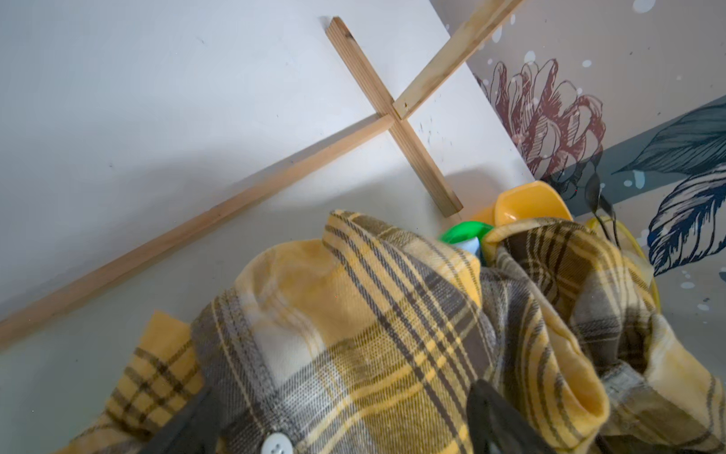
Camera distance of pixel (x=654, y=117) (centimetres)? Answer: Roughly 47.5 centimetres from the viewpoint.
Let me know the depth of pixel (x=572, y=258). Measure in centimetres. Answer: It's 23.7 centimetres away.
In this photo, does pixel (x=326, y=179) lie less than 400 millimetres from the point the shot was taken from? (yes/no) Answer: yes
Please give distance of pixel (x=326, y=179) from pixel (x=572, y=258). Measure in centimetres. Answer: About 22.0 centimetres apart.
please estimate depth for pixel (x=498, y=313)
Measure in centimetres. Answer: Roughly 18.3 centimetres from the viewpoint.
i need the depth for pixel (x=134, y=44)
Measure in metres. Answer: Somewhere near 0.252 metres.
